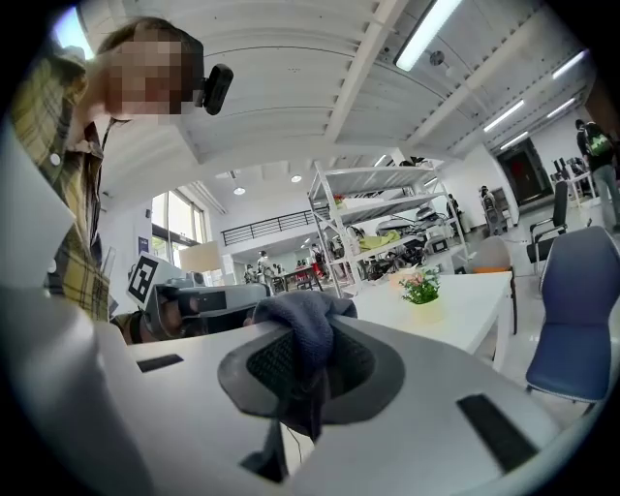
Which one is less deep in the scene, the point at <206, 273> or the point at <371, 134>?
point at <371, 134>
Now find how far the point at <385, 185> is from the point at <249, 297>. [m] Digits only.
2.43
Can the camera see the flower pot right now? True or false?
true
